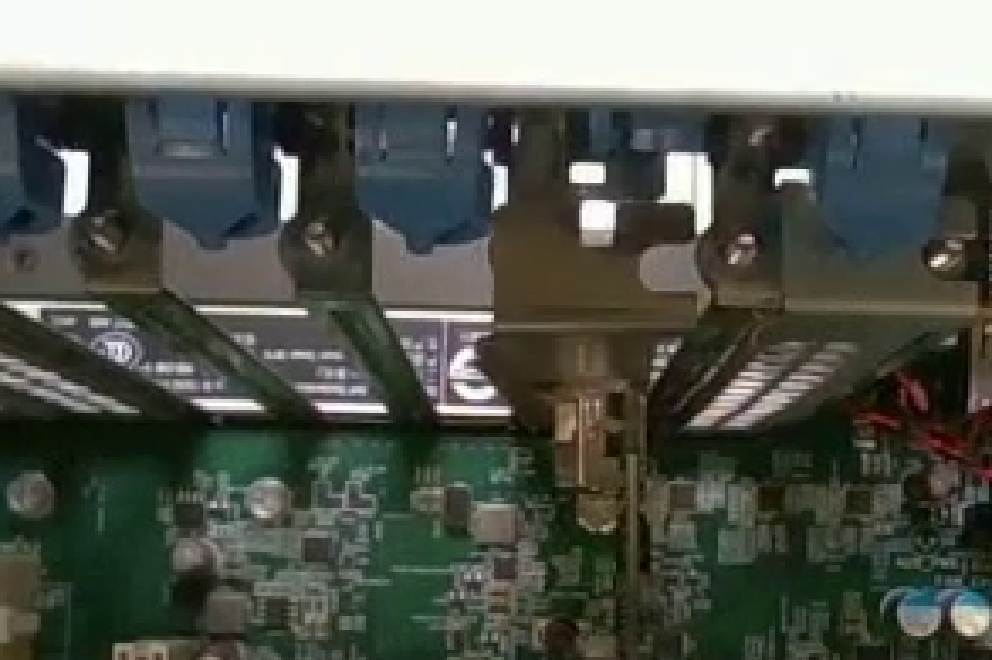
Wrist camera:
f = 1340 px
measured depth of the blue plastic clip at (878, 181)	11.7 cm
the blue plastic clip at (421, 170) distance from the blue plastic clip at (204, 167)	1.9 cm
